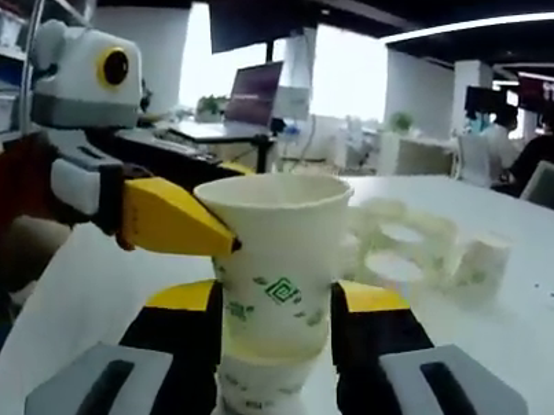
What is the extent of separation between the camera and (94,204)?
0.375 feet

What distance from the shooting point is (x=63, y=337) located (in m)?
0.187

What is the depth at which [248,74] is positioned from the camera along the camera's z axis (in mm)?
1031

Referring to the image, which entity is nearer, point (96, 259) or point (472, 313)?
point (472, 313)

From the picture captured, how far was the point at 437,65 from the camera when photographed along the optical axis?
5.156m

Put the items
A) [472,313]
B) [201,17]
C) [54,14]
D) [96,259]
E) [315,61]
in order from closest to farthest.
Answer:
[472,313] → [96,259] → [54,14] → [201,17] → [315,61]

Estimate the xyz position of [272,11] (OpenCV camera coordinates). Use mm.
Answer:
(-11, -589, 739)

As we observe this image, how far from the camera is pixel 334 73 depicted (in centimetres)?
491.7

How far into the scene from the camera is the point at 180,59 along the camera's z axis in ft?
13.387

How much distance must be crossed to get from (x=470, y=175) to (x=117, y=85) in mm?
2677

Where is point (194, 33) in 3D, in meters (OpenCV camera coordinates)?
(-1.370, -2.788, 3.997)

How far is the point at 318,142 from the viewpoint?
5.155 meters

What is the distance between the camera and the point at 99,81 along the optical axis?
159 mm

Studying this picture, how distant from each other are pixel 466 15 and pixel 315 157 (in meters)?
3.662

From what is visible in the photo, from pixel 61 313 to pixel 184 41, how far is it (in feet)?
15.982

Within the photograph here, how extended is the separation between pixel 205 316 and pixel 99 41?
0.185 meters

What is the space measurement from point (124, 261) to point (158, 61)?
15.386 ft

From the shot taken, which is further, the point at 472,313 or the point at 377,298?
the point at 472,313

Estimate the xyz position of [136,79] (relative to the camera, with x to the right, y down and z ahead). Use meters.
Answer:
(-0.108, -0.094, 0.188)

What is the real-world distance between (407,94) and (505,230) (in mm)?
5684

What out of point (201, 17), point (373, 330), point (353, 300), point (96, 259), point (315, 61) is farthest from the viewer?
point (315, 61)

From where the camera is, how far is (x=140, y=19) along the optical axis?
3.657 m

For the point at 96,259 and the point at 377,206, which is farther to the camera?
the point at 377,206
